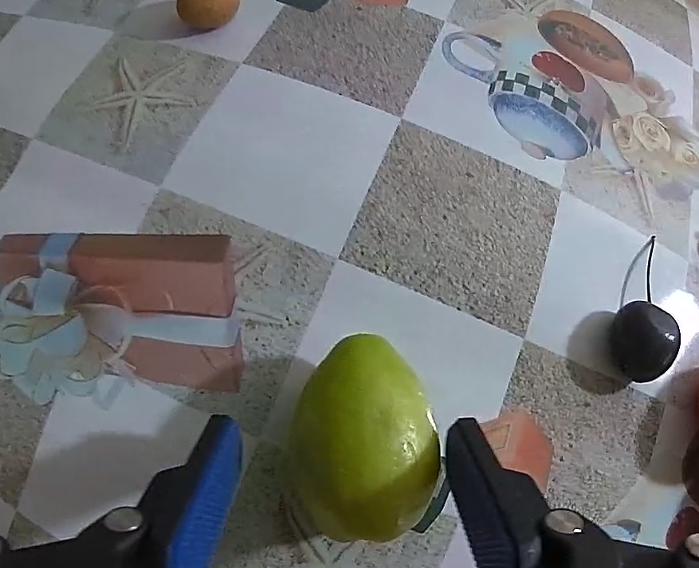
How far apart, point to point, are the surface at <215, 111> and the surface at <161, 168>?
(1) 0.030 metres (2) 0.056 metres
1
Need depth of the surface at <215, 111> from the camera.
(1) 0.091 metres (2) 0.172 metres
2
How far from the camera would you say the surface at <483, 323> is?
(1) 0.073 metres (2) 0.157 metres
2
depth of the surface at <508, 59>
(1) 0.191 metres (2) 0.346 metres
1
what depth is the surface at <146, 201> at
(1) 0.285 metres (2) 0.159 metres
2
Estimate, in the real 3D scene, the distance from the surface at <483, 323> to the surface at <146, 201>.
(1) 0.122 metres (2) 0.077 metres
1
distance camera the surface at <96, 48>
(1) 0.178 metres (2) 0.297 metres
1
